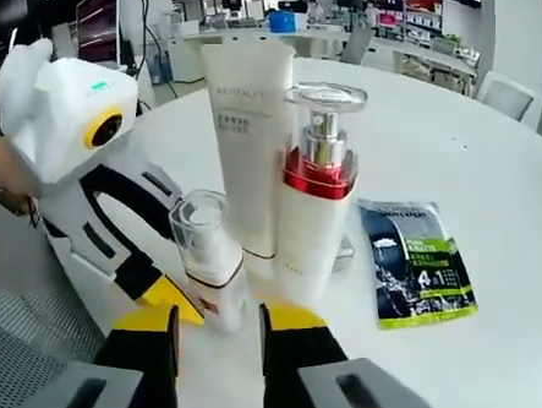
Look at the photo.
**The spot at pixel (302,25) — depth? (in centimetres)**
About 250.1 centimetres.

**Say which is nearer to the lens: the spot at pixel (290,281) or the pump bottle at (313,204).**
The pump bottle at (313,204).

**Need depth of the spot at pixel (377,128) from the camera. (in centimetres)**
About 45.7 centimetres.

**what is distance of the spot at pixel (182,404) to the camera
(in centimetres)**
About 13.5 centimetres.

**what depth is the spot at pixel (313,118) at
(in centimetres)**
About 11.4 centimetres.

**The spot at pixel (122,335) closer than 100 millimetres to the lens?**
Yes.

